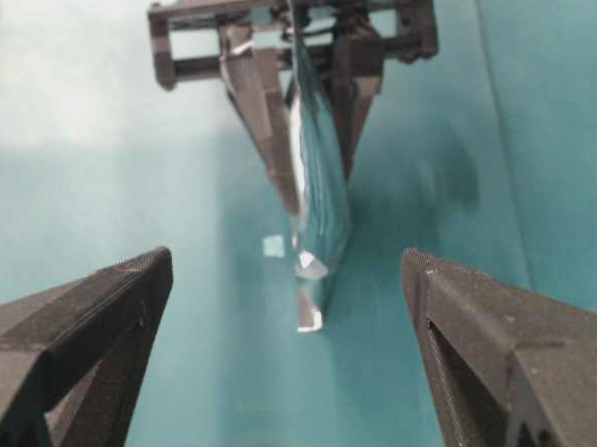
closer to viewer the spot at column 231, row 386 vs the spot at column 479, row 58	The spot at column 231, row 386.
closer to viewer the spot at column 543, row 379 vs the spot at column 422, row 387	The spot at column 543, row 379.
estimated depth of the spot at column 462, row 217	422 mm.
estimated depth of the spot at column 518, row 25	473 mm.
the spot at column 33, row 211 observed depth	423 mm.
